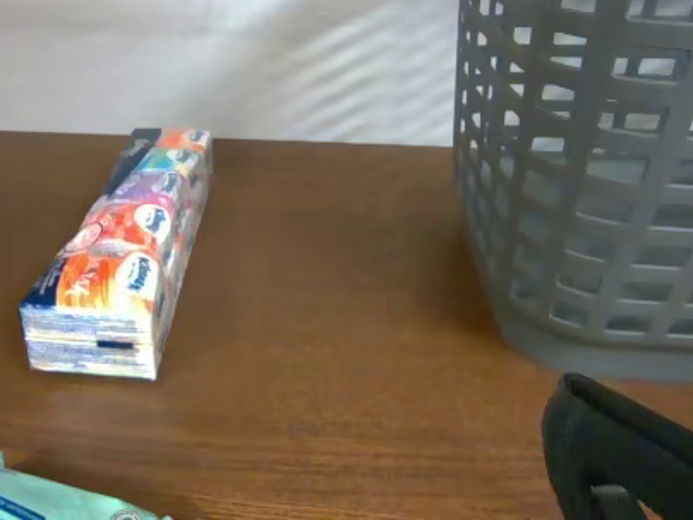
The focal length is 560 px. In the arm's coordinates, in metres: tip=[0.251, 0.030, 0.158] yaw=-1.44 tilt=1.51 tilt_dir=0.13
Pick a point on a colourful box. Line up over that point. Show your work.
Colourful box: at (124, 275)
Spot straight below the gripper: below the picture
Error right in the picture ~ -0.087 m
Error up in the picture ~ 0.193 m
Picture right, in the arm's axes = (cos(yaw), sin(yaw)) = (cos(-1.44), sin(-1.44)) = (0.130, -0.991)
Picture up, in the arm's axes = (-sin(yaw), cos(yaw)) = (0.991, 0.130)
Move = error right * picture right + error up * picture up = -0.087 * (0.130, -0.991) + 0.193 * (0.991, 0.130) = (0.180, 0.111) m
New position = tip + move = (0.251, 0.030) + (0.180, 0.111) = (0.431, 0.141) m
Length of the move = sqrt(0.180**2 + 0.111**2) = 0.211 m
Lined up to begin with (within 0.02 m)? 0.211 >= 0.02, so no
